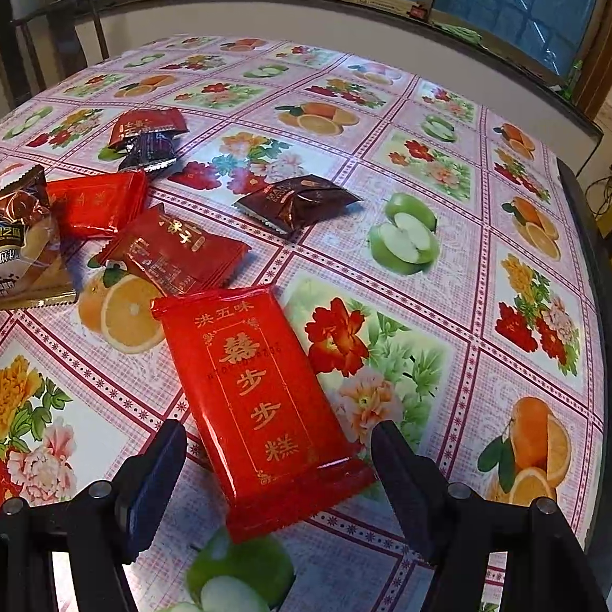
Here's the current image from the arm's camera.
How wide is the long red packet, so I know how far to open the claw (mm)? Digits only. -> 54
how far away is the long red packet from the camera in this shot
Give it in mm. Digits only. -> 130
